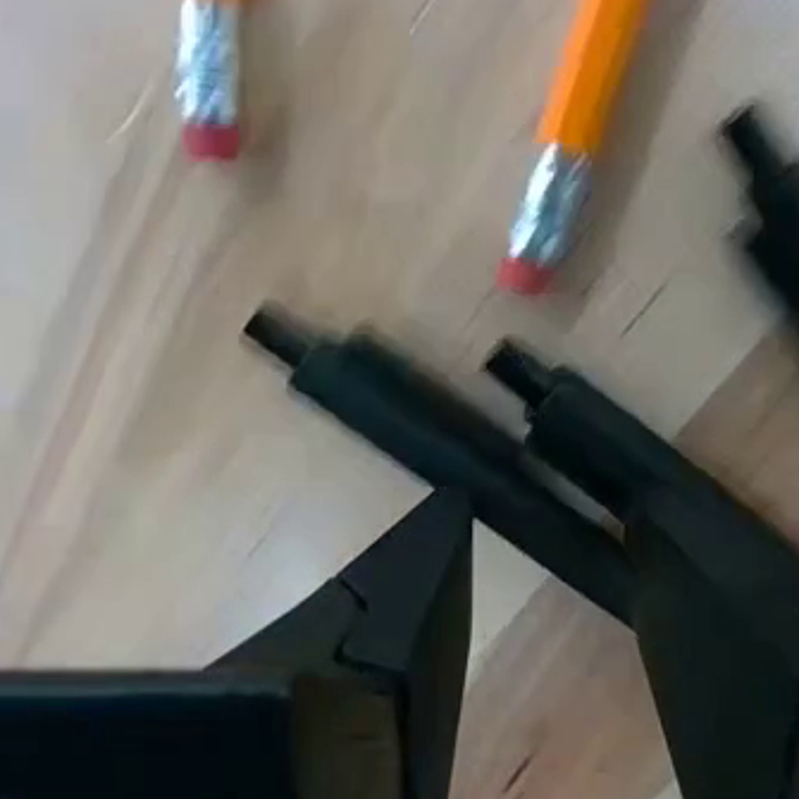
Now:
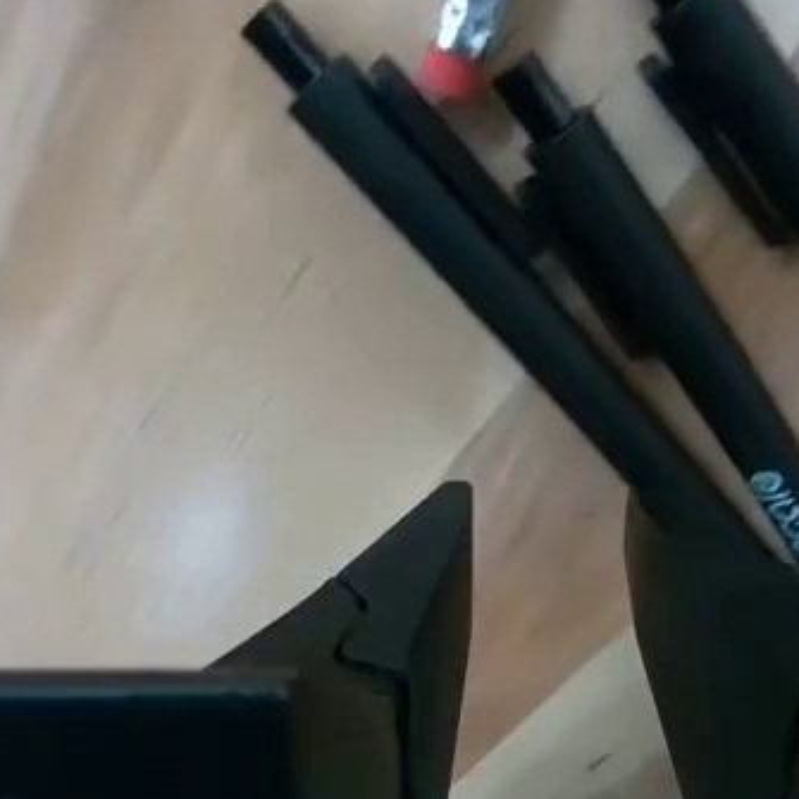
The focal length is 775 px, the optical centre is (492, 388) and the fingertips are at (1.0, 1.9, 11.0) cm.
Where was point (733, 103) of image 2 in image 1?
out of view
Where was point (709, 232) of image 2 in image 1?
[766, 403]
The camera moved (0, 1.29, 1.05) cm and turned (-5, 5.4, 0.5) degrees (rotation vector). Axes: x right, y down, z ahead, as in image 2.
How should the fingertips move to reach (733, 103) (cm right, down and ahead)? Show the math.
In image 1: out of view, so can't triangulate
Estimated depth ≈ 9.2 cm
Right of the camera = (x − centre x) × depth / focal length = (733 − 492) × 9.2 / 775 = 2.9 cm
Down from the camera = (y − centre y) × depth / focal length = (103 − 388) × 9.2 / 775 = -3.4 cm
Offset = (right, down, depth) − fingertips = (2.9, -3.4, 9.2) − (1.0, 1.9, 11.0) = (1.9, -5.3, -1.8) cm
Between the fingers? no
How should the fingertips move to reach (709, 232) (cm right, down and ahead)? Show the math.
In image 1: (766, 403)
Lens distortion: small
Without the rotation = (766, 403) rotated by (5, -5.4, -0.5) degrees = (687, 334)
Parallax in y = 334 − 232 = 102 px
Pixels from centre = 334 − 388 = -54 px
Depth = (focal length × move down − pixels from centre × move ahead) / parallax = (775 × 1.29 − (-54) × 1.05) / 102 = (999.75 − (-56.7)) / 102 = 1056.45 / 102 = 10.4 cm
Right of the camera = (x − centre x) × depth / focal length = (709 − 492) × 10.4 / 775 = 2.9 cm
Down from the camera = (y − centre y) × depth / focal length = (232 − 388) × 10.4 / 775 = -2.1 cm
Offset = (right, down, depth) − fingertips = (2.9, -2.1, 10.4) − (1.0, 1.9, 11.0) = (1.9, -4.0, -0.6) cm
Between the fingers? no
